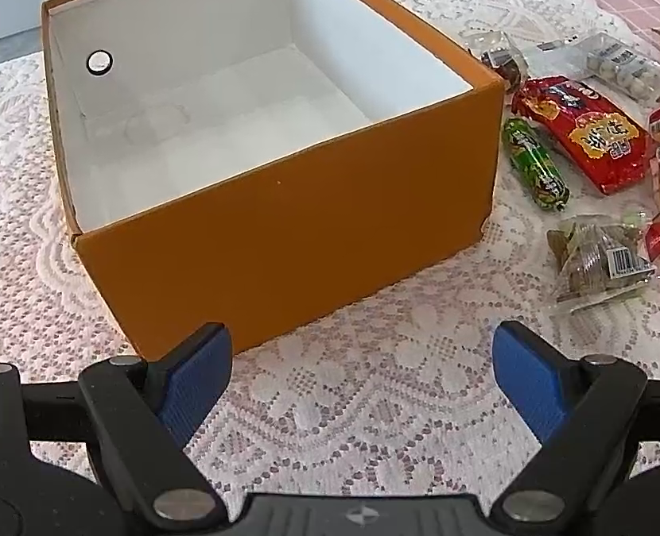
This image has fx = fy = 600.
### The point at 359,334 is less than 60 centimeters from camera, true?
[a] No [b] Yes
b

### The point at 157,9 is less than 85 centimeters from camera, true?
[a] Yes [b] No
a

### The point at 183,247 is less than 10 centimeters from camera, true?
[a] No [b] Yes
a

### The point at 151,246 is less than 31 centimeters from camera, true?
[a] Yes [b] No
a

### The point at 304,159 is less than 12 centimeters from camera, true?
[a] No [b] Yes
a

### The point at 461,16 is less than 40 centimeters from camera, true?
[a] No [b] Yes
a

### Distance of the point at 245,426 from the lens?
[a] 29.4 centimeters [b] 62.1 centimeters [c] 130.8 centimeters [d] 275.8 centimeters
a

